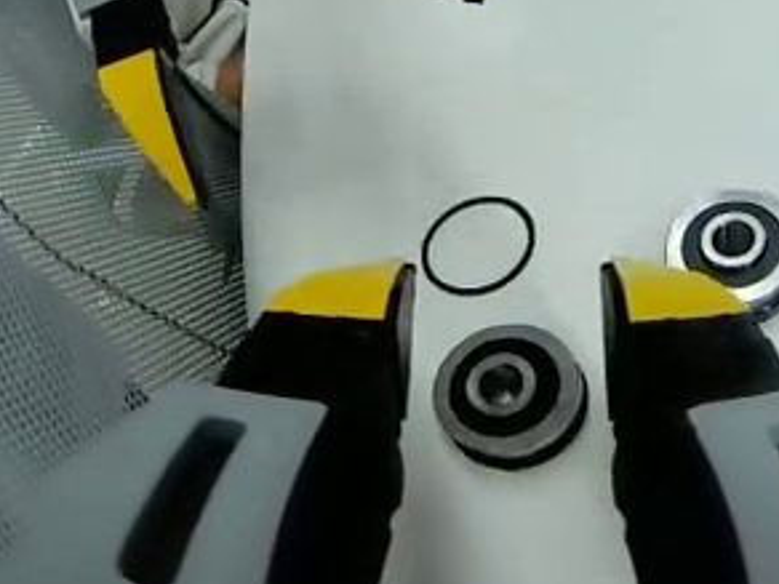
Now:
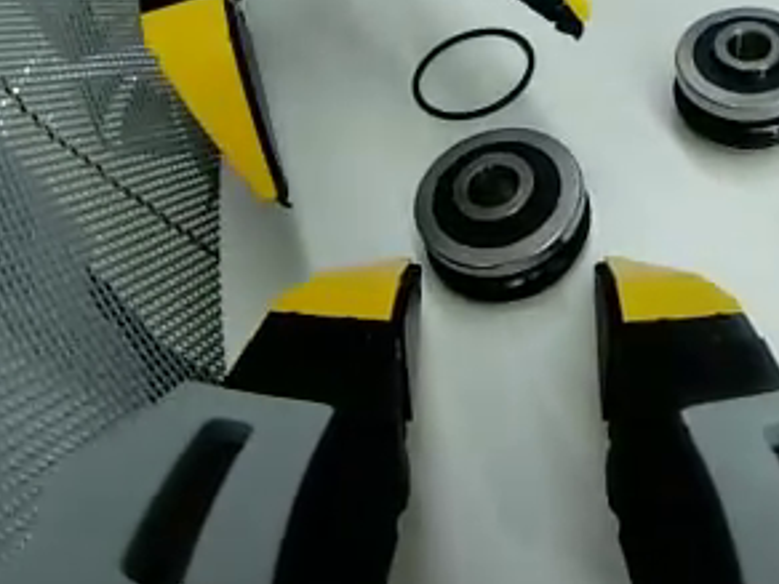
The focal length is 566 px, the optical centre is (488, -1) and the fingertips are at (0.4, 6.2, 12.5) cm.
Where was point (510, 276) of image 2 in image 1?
[523, 456]
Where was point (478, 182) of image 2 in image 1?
[488, 381]
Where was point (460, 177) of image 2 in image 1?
[472, 374]
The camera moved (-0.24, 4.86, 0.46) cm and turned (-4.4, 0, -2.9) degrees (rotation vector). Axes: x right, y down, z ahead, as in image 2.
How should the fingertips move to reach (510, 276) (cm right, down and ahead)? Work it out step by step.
In image 1: (523, 456)
Lens distortion: too large to triangulate
Depth by eye ≈ 11.6 cm
Right of the camera ≈ 0.5 cm
Down from the camera ≈ 6.2 cm
Offset = (right, down, depth) - fingertips = (0.5, 6.2, 11.6) - (0.4, 6.2, 12.5) = (0.1, 0.0, -0.9) cm
Between the fingers? yes
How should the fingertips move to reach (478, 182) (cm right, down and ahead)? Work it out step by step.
In image 1: (488, 381)
Lens distortion: too large to triangulate
Depth by eye ≈ 13.3 cm
Right of the camera ≈ -0.2 cm
Down from the camera ≈ 4.5 cm
Offset = (right, down, depth) - fingertips = (-0.2, 4.5, 13.3) - (0.4, 6.2, 12.5) = (-0.6, -1.7, 0.8) cm
Between the fingers? maybe
